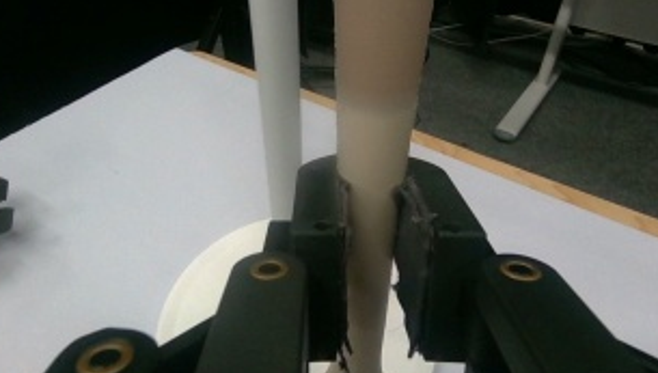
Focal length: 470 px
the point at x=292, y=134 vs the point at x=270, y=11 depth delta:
44 mm
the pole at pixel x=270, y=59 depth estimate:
195 mm
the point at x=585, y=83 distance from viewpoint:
1814 mm
